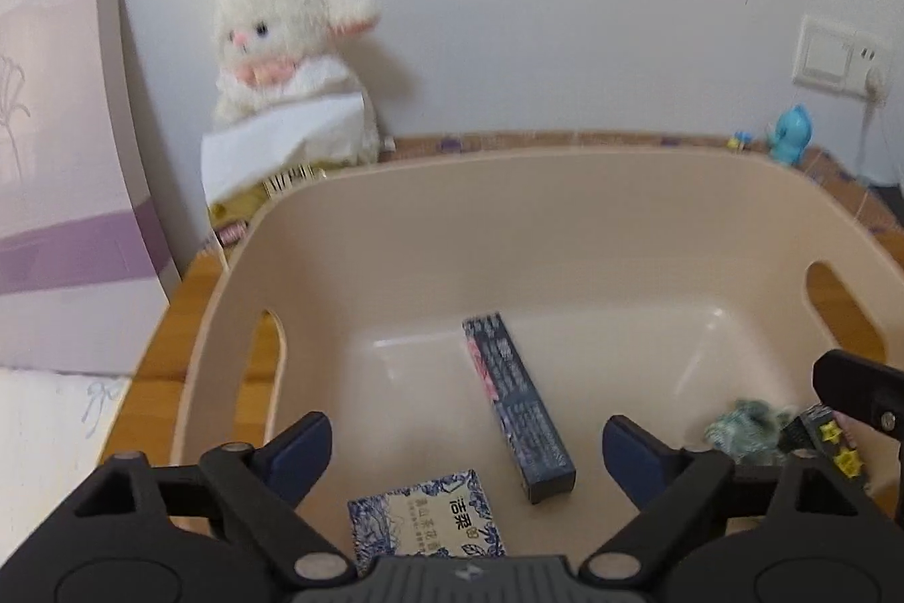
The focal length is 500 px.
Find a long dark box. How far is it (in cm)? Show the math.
Position in the image: (519, 407)
Endpoints: (496, 414), (541, 397)
Size in pixels = sqrt((541 - 496)**2 + (414 - 397)**2) = 48 px
Physical size ~ 2.4 cm
Distance = focal length * physical size / size in pixels = 500 * 2.4 / 48 = 25.0 cm
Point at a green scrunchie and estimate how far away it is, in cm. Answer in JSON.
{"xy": [746, 431], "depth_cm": 22.2}
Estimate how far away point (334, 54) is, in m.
0.400
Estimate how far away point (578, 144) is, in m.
0.511
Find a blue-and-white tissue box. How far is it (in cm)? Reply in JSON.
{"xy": [428, 518], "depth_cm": 20.4}
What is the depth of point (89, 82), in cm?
38.3
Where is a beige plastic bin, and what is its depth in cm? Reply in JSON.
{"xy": [536, 213], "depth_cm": 26.7}
